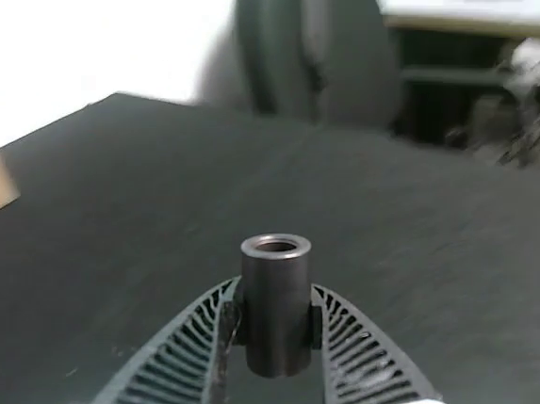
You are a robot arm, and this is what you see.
Let me check the distance from the sleeve seen at column 274, row 282 to the dark chair seen at column 311, row 56.
[A] 39.9 centimetres
[B] 120.9 centimetres
[C] 69.4 centimetres
[D] 210.4 centimetres
-> C
How wide is the sleeve seen at column 274, row 282 from the gripper's point of view?
[A] 3.9 centimetres
[B] 2.0 centimetres
[C] 14.1 centimetres
[D] 7.4 centimetres
-> B
Guess how far the sleeve seen at column 274, row 282 is from the lens.
[A] 7.3 centimetres
[B] 11.5 centimetres
-> B
What's the end-to-end length of the sleeve seen at column 274, row 282?
[A] 4.1 centimetres
[B] 2.0 centimetres
[C] 1.0 centimetres
[D] 8.3 centimetres
-> A
Estimate how far from the lens the dark chair seen at column 311, row 56 is.
[A] 74.1 centimetres
[B] 156.5 centimetres
-> A
